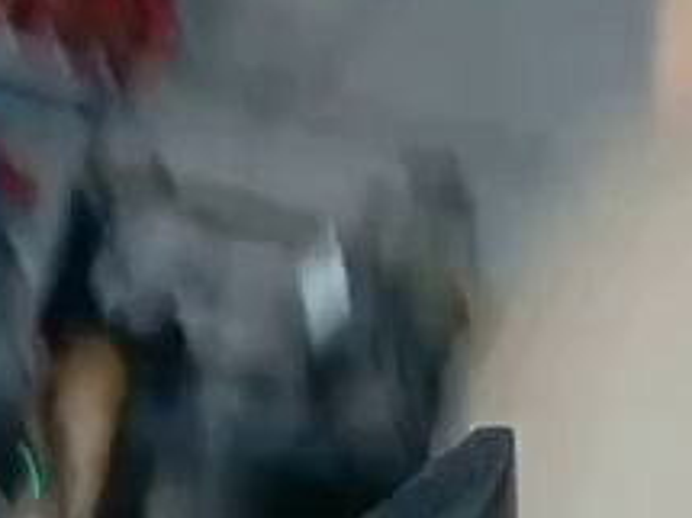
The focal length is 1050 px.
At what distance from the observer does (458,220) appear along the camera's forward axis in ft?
8.503

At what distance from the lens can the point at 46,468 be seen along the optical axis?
2775 mm

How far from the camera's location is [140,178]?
311.3 cm

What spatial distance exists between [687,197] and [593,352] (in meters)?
0.056

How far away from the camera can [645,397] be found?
0.860 feet

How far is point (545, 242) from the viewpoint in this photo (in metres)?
0.311

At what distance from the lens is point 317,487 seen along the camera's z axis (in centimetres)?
228.9

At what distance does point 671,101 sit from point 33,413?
106.34 inches

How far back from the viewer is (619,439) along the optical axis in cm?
27.0

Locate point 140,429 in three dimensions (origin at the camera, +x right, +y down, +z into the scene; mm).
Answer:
(-489, 424, 2737)

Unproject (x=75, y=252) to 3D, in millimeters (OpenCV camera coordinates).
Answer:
(-700, -14, 3026)

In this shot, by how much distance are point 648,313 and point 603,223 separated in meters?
0.034

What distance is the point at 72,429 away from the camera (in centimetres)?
271.4

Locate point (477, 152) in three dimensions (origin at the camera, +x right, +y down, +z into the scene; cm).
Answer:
(33.2, -26.4, 260.0)

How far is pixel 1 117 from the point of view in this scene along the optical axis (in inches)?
121.52

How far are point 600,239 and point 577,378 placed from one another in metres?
0.040
